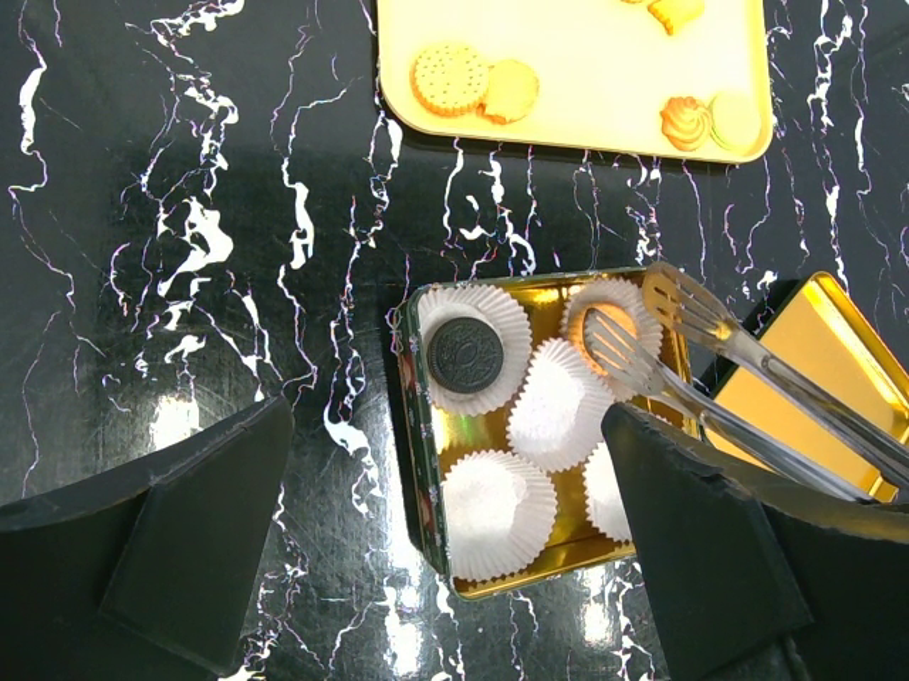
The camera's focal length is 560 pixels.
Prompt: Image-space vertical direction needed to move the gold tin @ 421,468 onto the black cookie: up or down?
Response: Up

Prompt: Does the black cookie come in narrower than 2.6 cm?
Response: Nope

